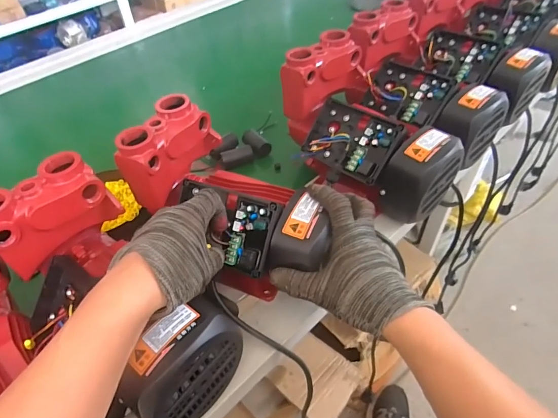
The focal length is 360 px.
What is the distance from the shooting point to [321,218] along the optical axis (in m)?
0.39

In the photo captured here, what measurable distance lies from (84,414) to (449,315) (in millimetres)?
1217

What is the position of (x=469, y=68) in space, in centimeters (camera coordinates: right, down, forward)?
(31.9, -23.8, 63.5)

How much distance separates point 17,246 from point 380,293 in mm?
344

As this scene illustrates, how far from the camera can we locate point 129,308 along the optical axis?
24.7 cm

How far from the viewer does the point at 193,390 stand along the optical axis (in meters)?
0.32

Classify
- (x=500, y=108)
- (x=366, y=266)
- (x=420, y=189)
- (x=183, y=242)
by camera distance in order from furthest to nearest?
(x=500, y=108), (x=420, y=189), (x=366, y=266), (x=183, y=242)

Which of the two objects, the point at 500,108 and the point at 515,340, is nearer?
the point at 500,108

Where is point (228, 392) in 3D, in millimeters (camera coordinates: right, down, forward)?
(-56, 201, 390)

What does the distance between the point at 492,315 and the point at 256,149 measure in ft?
3.25

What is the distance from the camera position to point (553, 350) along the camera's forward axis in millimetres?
1125

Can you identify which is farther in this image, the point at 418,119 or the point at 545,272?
the point at 545,272

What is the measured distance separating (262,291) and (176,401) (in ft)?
0.59

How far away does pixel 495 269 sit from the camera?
4.157 ft

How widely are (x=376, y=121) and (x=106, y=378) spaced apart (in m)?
0.42

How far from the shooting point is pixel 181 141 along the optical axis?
0.41 metres

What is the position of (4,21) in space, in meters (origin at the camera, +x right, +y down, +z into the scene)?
(-1.574, -1.076, 1.941)

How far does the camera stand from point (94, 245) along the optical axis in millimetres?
422

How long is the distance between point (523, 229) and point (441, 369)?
130.0 cm

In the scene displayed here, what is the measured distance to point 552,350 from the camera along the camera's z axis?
3.689ft

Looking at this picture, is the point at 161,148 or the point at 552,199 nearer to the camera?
the point at 161,148

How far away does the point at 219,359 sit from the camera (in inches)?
13.42

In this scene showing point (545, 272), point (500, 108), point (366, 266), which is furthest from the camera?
point (545, 272)
